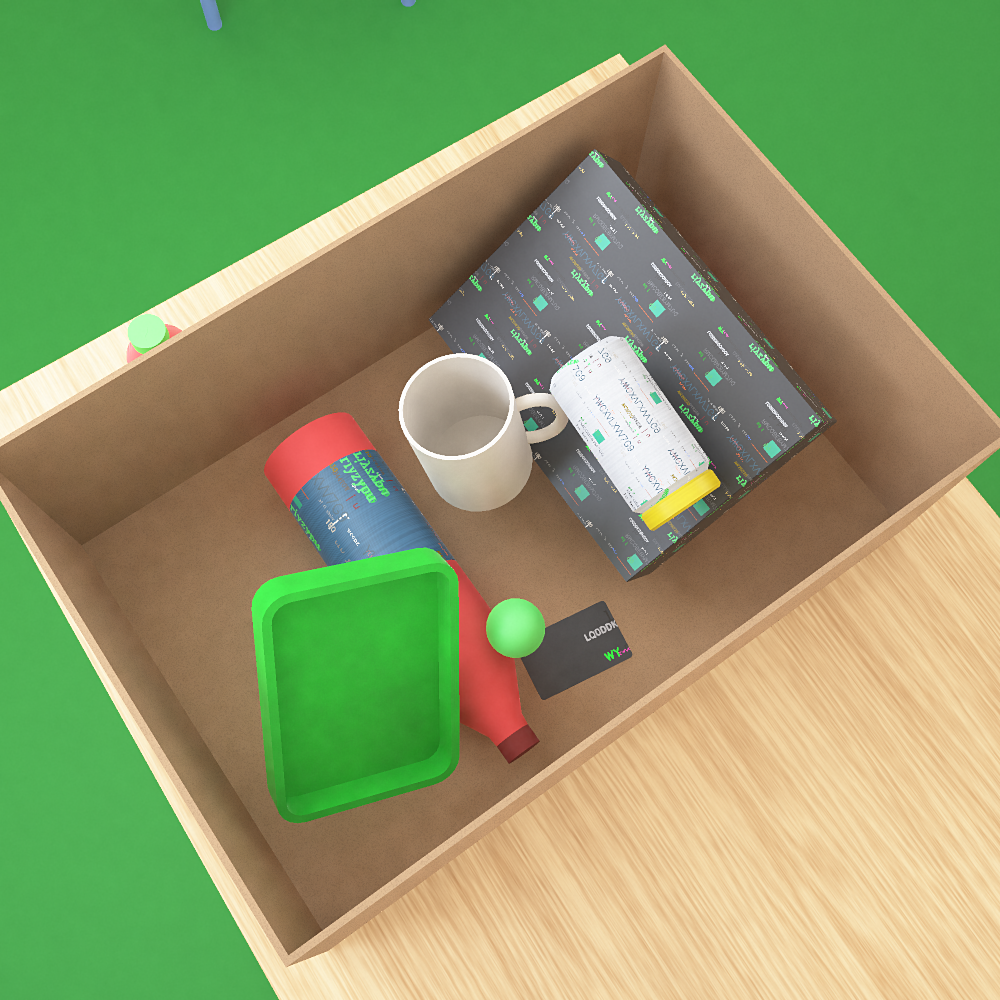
Operator: Depth of the jar at pixel <633, 431> from the viewer?
Robot: Somewhere near 84.4 centimetres.
Operator: Guess how far the point at <579, 79> is from the lens.
Robot: Around 118.4 centimetres.
Operator: For this image, is the tray at pixel <358, 681> less than 60 centimetres away from the camera? Write 1 for yes and 0 for no.
Robot: 0
